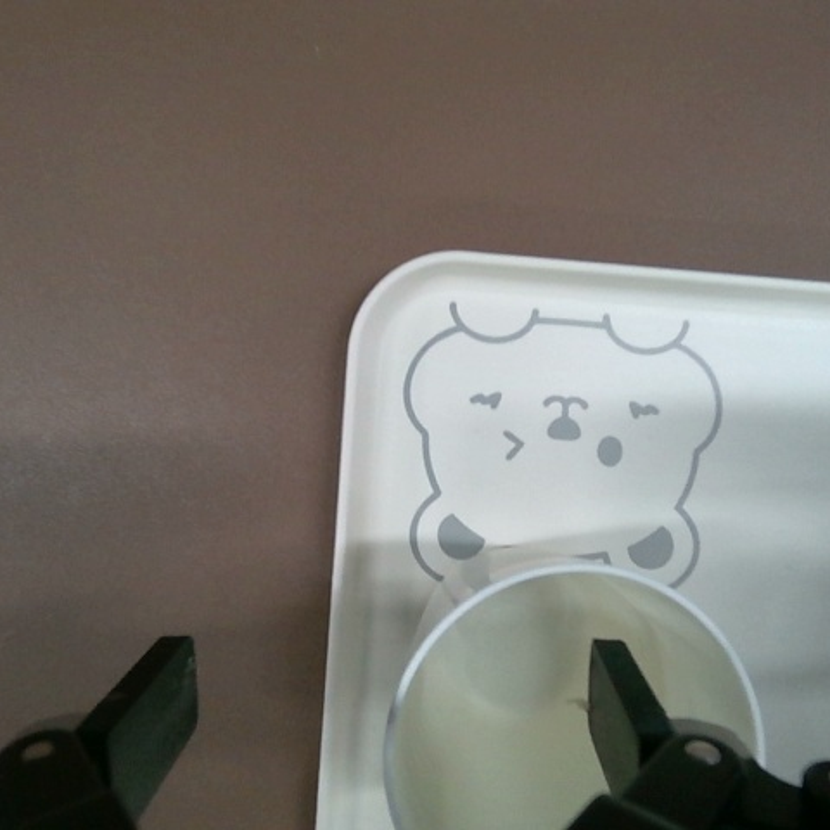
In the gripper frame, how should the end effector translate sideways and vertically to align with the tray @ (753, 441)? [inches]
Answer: right 4.5 in, up 2.0 in
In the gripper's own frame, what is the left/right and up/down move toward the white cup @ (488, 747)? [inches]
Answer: right 1.1 in, down 1.6 in
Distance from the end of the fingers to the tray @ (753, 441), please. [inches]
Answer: 5.5 in
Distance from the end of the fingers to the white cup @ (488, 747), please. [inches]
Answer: 2.3 in
